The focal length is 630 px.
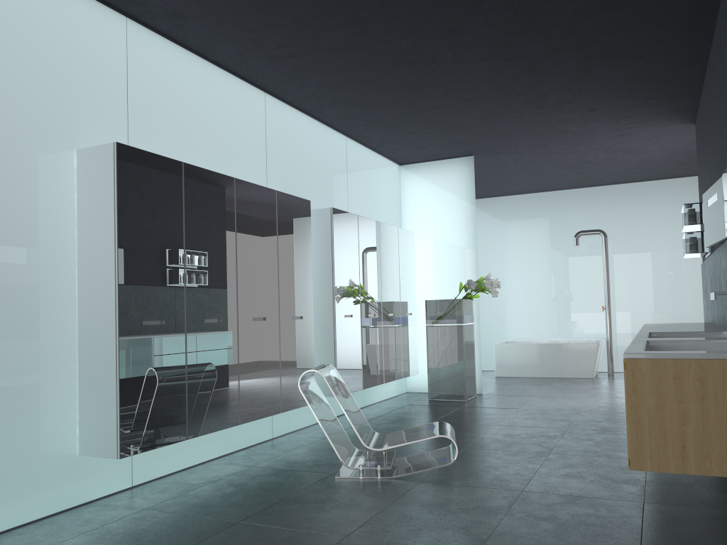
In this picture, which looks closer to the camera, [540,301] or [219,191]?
[219,191]

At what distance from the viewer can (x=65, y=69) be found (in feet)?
14.9

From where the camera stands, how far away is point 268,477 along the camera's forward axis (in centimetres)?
512

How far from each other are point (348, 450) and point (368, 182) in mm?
4941

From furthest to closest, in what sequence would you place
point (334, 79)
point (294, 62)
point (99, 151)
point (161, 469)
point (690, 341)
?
point (334, 79)
point (294, 62)
point (161, 469)
point (99, 151)
point (690, 341)

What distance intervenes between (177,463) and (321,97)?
4.22 metres

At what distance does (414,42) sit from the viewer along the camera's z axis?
19.0ft

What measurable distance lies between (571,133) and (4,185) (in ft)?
24.0

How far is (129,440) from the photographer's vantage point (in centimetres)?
442

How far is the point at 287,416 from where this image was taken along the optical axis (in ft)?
23.0

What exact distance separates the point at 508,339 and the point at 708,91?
764cm

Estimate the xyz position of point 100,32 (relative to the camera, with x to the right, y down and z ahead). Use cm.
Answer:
(-203, -195, 486)

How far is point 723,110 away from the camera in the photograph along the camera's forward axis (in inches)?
210

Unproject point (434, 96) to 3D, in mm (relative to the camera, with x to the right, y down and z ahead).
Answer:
(813, -2181, 7248)

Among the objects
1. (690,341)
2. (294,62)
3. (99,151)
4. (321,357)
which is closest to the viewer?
(690,341)

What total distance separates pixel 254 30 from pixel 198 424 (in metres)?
3.37

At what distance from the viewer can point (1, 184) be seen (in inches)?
160

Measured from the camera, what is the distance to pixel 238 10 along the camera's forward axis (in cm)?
508

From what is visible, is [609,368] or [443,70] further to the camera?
[609,368]

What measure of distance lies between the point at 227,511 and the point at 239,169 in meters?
3.48

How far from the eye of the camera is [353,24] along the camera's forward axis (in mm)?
5384

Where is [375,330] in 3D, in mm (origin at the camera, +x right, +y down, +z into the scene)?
(165, 586, 8353)

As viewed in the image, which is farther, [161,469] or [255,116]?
[255,116]
